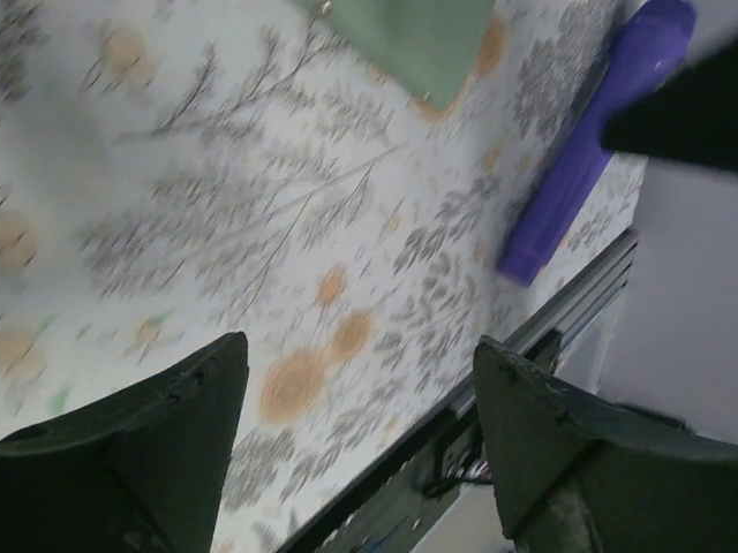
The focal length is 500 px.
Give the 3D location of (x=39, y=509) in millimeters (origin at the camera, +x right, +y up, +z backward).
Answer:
(-38, -27, -56)

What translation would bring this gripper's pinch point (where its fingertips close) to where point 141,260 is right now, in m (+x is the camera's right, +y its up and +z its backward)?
(-0.074, 0.026, -0.019)

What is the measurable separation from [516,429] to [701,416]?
0.730 metres

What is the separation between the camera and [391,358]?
12.01 inches

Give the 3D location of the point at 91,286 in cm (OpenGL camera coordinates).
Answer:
(-9.0, -0.3, -15.8)

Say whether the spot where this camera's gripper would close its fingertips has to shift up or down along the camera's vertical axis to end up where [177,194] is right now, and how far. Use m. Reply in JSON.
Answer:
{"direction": "up", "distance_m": 0.049}

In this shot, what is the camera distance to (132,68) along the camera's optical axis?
0.476 ft

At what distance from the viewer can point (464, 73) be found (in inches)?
9.81

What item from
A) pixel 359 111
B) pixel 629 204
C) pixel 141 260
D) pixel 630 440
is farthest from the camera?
pixel 629 204

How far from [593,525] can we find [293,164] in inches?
6.50

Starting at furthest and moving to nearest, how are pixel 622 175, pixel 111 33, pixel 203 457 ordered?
pixel 622 175, pixel 111 33, pixel 203 457

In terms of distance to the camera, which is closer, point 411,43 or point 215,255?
point 215,255

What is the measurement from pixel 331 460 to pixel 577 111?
305 millimetres

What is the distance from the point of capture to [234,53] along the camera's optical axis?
0.166 meters

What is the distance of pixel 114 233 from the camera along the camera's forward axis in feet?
0.518

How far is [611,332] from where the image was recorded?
701 mm

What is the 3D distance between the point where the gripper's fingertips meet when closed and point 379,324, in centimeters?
13.5

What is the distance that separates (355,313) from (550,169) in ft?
0.639

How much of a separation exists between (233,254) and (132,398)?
0.350 feet

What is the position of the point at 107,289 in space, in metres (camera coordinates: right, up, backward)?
(-0.087, -0.004, -0.162)

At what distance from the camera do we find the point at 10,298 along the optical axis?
142mm

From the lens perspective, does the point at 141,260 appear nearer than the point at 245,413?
Yes

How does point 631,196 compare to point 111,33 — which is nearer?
point 111,33

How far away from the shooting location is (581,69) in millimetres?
357

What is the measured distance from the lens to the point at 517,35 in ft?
0.928

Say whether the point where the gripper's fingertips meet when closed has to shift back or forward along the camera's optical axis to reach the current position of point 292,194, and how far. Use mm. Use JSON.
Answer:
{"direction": "forward", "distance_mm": 56}

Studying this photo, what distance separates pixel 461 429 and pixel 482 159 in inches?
8.81
